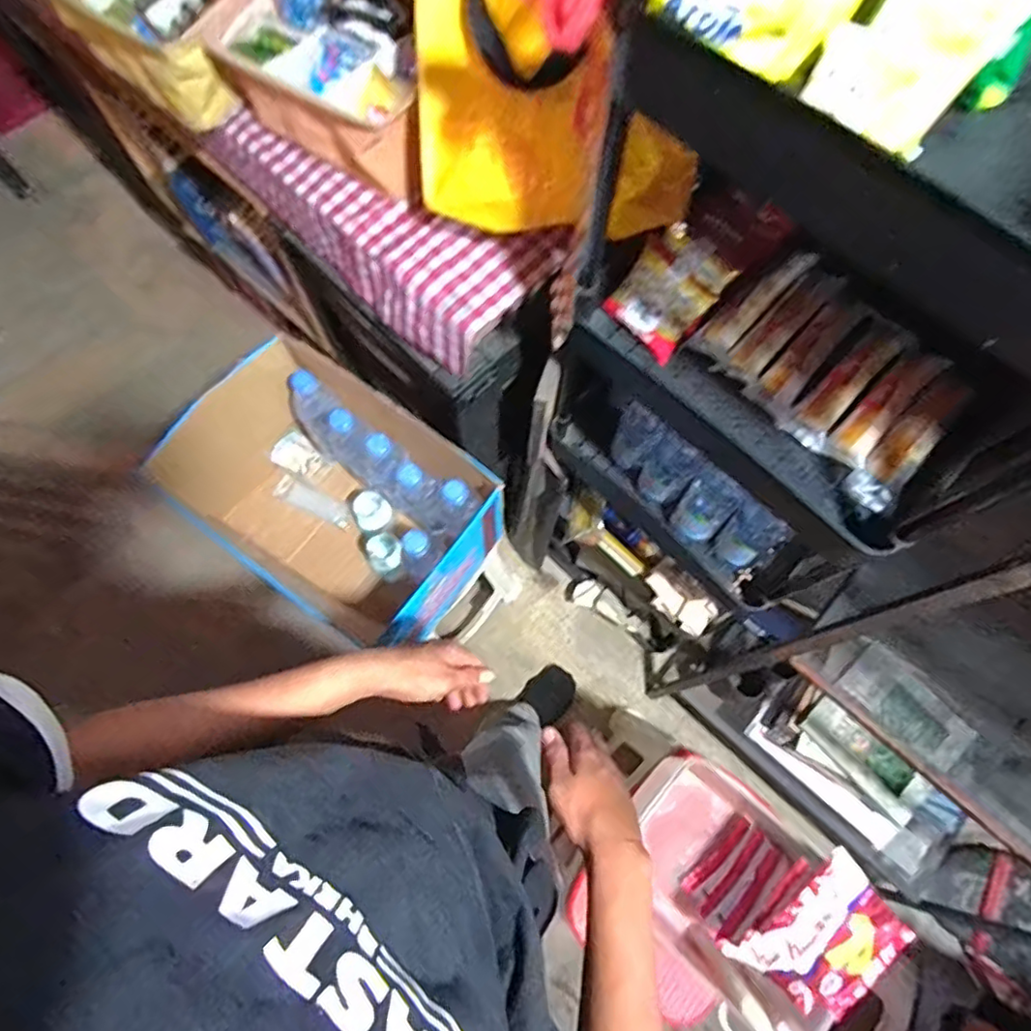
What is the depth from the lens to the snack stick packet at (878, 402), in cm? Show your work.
Opposite edges: (930, 355), (835, 460)
Real span across the view ≈ 14.9 cm
Span in pixels = √((930 − 835)² + (460 − 355)²) = 142 px
Focal length ≈ 600 px
Depth = focal length × real span ÷ span in pixels = 600 × 14.9 ÷ 142 = 63.0 cm
